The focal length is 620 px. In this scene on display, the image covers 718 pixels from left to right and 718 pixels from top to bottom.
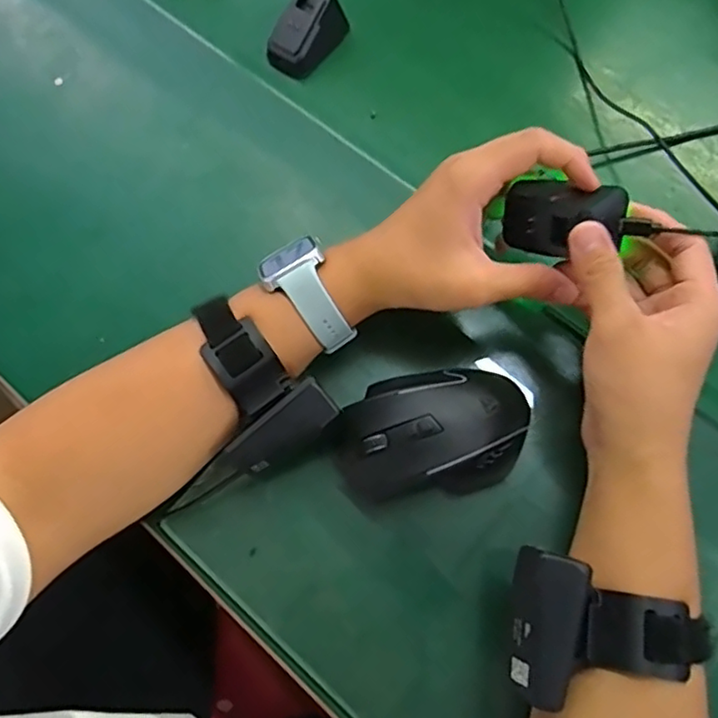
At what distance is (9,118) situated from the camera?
499 mm

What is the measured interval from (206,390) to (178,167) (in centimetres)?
21.5

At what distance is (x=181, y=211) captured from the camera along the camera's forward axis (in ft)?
1.558

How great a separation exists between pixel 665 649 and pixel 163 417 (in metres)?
0.280

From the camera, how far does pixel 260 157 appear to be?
1.561 ft

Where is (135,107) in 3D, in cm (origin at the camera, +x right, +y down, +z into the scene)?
(-17.7, -19.9, 49.1)

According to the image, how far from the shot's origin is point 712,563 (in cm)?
36.8

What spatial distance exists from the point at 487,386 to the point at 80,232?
32.7cm

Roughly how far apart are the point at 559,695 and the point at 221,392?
0.761ft

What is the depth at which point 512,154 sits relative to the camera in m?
0.332

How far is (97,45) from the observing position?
0.513 meters

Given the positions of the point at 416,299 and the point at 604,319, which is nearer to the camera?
the point at 604,319

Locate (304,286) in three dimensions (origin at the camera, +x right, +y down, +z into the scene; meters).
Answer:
(-0.032, -0.042, 0.361)

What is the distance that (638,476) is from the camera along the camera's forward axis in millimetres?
315

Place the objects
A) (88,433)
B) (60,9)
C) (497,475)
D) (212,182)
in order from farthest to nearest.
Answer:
(60,9)
(212,182)
(497,475)
(88,433)

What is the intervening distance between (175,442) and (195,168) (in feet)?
0.764

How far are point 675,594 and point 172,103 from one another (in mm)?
475

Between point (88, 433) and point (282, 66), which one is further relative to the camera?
point (282, 66)

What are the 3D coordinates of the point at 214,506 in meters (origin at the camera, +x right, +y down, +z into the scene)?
(-0.093, 0.095, 0.400)

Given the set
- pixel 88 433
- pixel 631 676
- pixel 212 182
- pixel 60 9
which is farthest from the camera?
pixel 60 9

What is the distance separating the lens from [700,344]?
1.061ft

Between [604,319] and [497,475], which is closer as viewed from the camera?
[604,319]

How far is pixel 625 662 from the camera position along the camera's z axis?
289 millimetres
